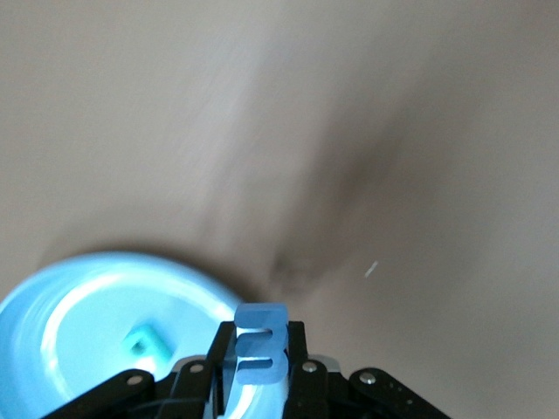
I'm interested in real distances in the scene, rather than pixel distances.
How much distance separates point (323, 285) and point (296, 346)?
0.291 ft

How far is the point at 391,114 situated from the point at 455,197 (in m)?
0.063

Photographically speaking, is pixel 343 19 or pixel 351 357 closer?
pixel 343 19

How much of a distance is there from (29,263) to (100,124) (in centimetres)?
10.9

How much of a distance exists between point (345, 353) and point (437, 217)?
4.35 inches

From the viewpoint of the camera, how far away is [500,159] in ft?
0.638

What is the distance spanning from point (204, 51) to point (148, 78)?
0.118 feet

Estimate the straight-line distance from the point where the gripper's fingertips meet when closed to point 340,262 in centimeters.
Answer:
7.6

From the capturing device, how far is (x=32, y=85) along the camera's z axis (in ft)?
0.636

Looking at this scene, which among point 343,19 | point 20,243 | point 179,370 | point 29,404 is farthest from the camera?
point 29,404

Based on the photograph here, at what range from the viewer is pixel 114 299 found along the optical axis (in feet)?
0.732

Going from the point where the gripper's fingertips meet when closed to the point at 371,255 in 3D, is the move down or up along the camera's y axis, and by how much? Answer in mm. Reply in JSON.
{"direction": "up", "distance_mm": 36}

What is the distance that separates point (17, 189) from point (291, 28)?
194mm

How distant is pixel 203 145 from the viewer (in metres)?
0.199

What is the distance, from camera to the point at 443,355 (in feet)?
0.758

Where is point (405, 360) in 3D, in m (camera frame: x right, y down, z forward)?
(0.086, 0.102, 0.233)

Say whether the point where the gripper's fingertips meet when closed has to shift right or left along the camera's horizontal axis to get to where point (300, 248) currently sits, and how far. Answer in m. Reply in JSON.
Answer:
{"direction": "right", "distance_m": 0.022}

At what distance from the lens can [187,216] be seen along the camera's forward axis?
0.693ft

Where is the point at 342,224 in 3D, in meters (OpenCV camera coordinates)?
(0.037, 0.007, 0.209)

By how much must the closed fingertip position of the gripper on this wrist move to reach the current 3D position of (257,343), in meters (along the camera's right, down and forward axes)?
(0.000, -0.008, -0.023)

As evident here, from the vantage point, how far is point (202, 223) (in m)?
0.212

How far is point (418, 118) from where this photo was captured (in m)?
0.190

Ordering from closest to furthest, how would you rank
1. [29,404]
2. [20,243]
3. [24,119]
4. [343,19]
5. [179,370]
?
[179,370]
[343,19]
[24,119]
[20,243]
[29,404]

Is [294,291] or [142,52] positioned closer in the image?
[142,52]

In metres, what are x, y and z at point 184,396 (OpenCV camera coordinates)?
(-0.028, 0.052, 0.095)

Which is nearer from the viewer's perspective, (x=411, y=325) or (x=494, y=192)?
(x=494, y=192)

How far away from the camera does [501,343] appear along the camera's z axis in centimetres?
22.7
